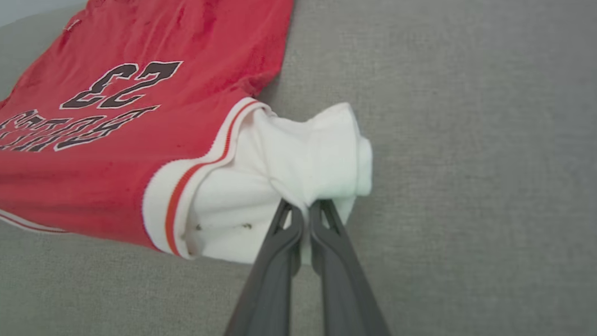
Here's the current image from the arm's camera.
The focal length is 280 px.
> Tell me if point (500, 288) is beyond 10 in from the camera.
No
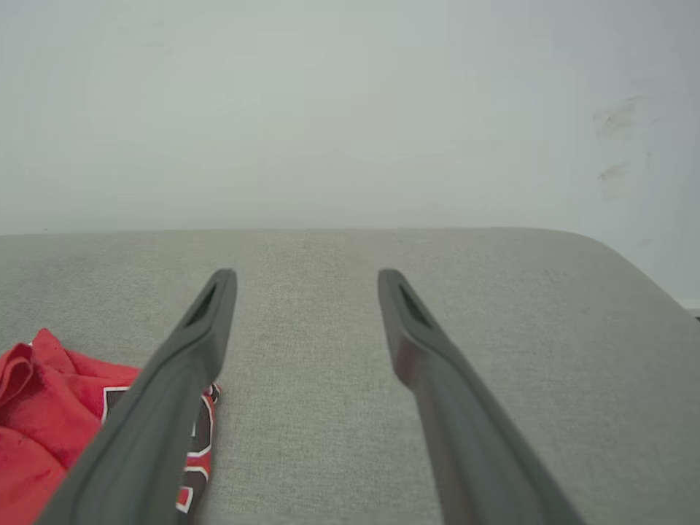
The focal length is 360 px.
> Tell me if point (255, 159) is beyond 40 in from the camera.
No
